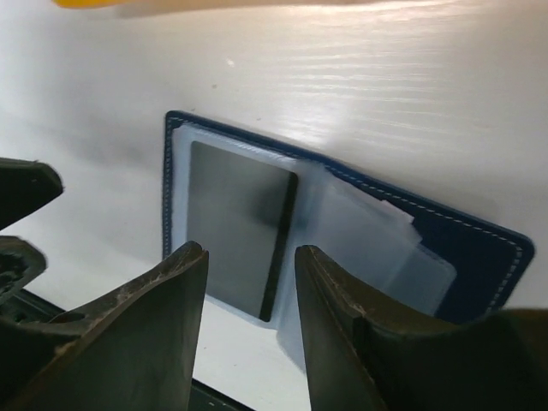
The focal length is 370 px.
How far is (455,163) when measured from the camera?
13.4 centimetres

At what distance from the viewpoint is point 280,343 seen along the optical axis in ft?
0.69

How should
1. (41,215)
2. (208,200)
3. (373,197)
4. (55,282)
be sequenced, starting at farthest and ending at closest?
(55,282)
(41,215)
(208,200)
(373,197)

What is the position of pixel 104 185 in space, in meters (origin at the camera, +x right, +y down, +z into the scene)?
(-0.108, -0.013, 0.230)

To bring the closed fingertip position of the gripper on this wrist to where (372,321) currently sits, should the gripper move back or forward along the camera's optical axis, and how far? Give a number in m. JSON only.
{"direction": "back", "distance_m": 0.081}

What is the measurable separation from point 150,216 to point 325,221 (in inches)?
4.56

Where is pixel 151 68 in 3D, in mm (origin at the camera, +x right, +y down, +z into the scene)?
(-61, -68, 179)

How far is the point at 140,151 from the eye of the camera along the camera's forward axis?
8.03 inches

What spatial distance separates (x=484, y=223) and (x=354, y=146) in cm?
5.4

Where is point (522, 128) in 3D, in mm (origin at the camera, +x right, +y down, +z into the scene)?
(80, -25, 122)

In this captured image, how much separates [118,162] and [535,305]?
21.4cm

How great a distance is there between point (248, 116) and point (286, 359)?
0.14 metres

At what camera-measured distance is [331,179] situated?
0.500ft

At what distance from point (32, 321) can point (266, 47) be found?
34.2cm

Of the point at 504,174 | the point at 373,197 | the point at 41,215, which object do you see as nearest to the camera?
the point at 504,174

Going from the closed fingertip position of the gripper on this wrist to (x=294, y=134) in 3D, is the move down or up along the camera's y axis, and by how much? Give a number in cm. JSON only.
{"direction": "up", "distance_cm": 4.8}

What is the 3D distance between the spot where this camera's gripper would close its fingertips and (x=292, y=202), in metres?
0.03

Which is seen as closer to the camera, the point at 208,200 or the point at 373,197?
the point at 373,197

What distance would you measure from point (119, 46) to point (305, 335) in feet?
0.54

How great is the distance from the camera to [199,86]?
0.17 metres

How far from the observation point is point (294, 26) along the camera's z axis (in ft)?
0.46

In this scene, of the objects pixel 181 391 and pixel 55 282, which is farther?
pixel 55 282

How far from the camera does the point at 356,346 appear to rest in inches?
2.57

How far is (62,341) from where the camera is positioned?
0.139 feet

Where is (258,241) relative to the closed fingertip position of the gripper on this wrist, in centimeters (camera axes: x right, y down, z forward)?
(0.2, 0.0, 2.8)

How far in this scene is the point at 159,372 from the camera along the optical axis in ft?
0.26
